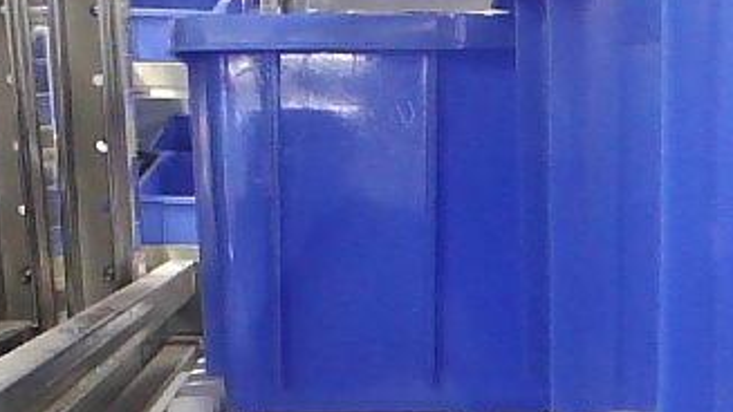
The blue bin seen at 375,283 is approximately 15 cm in width.
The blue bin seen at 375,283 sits 52 cm from the camera.
